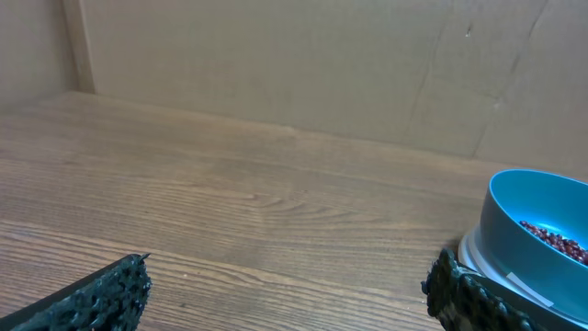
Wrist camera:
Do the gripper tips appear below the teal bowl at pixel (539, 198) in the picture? Yes
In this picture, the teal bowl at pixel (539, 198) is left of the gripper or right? right
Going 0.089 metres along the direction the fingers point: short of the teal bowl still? Yes
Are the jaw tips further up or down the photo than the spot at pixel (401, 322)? Up
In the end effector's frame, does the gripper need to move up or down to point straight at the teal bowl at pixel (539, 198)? Down
